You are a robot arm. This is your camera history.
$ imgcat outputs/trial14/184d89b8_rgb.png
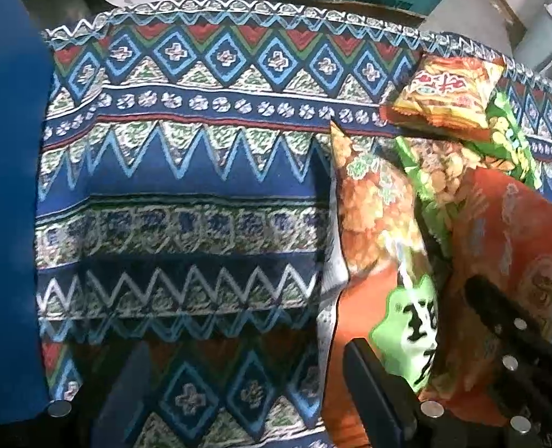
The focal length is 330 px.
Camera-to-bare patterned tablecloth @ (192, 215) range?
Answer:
around 16.7 cm
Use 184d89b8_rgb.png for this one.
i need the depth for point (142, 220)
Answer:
around 15.6 cm
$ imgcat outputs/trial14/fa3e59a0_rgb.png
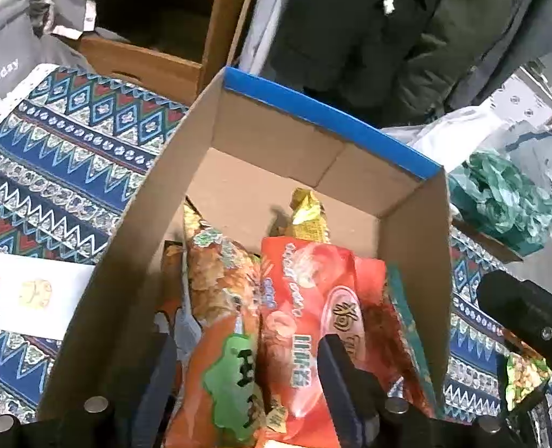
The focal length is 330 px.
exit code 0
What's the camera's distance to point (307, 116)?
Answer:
around 28.8 cm
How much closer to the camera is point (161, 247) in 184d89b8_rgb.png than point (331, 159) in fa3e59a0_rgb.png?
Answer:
16.8 cm
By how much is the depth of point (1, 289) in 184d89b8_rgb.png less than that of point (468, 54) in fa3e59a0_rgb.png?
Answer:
27.9 cm
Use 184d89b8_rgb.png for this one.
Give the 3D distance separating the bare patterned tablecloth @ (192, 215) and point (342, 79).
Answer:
around 14.8 cm
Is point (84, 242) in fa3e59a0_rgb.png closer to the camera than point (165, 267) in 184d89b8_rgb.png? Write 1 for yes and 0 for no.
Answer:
0
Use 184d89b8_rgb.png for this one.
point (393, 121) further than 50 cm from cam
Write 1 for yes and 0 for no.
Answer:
0
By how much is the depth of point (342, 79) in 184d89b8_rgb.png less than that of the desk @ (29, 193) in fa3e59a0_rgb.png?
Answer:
5.1 cm
